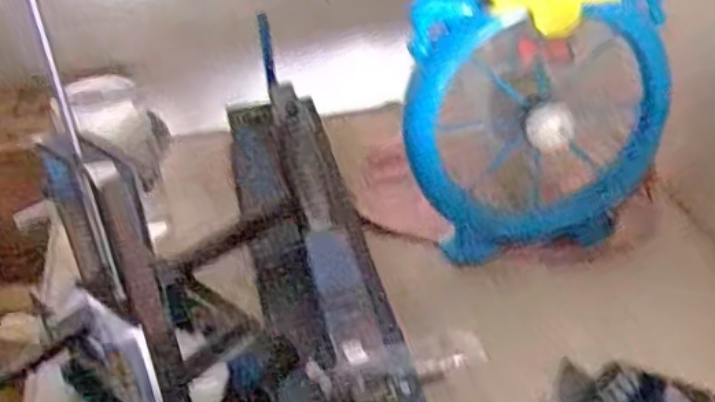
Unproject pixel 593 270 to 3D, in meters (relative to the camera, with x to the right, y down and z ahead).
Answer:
(0.212, 0.063, 0.744)

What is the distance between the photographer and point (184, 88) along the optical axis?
1.549 metres

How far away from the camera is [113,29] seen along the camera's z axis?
133.9cm

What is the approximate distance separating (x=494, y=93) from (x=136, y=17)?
2.624 ft

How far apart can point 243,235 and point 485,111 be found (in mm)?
233

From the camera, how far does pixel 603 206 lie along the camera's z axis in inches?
29.45

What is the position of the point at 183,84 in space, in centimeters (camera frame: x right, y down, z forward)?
(-32.5, -21.8, 154.0)

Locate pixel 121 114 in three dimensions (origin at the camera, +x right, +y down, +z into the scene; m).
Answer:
(-0.216, -0.079, 0.753)

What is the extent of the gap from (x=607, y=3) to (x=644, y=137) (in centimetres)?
12.9

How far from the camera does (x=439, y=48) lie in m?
0.679

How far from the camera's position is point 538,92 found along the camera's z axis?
722mm

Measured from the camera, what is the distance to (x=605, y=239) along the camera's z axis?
747 millimetres

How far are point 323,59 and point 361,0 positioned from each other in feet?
0.423

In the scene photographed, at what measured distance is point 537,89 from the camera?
28.39 inches

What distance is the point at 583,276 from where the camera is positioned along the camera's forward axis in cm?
74.9

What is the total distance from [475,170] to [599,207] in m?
0.116

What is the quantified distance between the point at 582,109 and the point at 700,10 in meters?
0.128

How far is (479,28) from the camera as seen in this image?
66.2 cm
